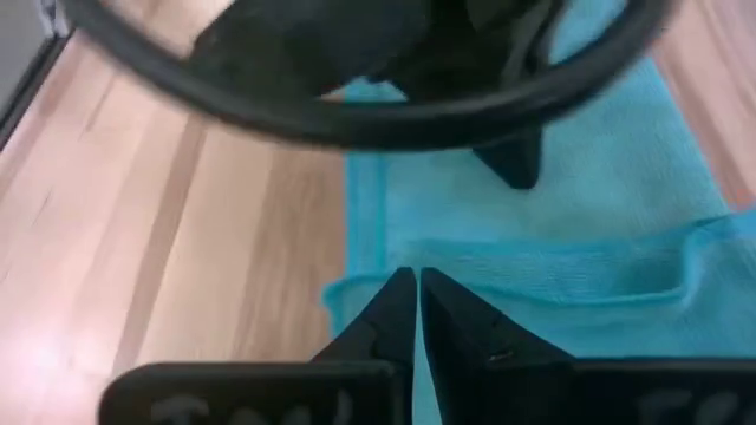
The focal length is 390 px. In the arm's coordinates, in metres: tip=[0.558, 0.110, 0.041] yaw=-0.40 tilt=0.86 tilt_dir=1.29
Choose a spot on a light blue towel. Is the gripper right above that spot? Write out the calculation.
Light blue towel: pixel (591, 224)
Spot straight below the gripper: (422, 319)
Offset right in the image ≈ 0.072 m
Offset up in the image ≈ 0.036 m
Image right, in the arm's axes = (cos(yaw), sin(yaw)) = (cos(-0.40), sin(-0.40)) = (0.921, -0.389)
Image up, in the arm's axes = (-sin(yaw), cos(yaw)) = (0.389, 0.921)
Move = offset right · image right + offset up · image up = 0.072 · (0.921, -0.389) + 0.036 · (0.389, 0.921) = (0.080, 0.005) m
New position = tip + move = (0.558, 0.110) + (0.080, 0.005) = (0.638, 0.115) m
Distance to move = √(0.080² + 0.005²) = 0.080 m
Lined up (within 0.02 m)? 0.080 ≥ 0.02, so no
